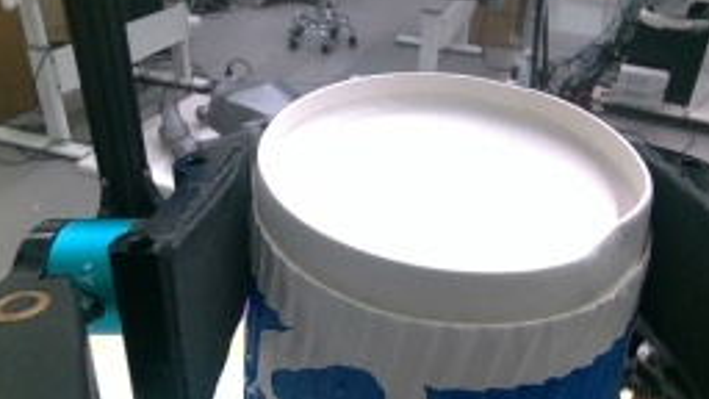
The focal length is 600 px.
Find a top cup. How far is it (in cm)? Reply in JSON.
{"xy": [447, 303], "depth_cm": 7.3}
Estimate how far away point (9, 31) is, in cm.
221.5
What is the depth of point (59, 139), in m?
2.118
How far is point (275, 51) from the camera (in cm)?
317.1
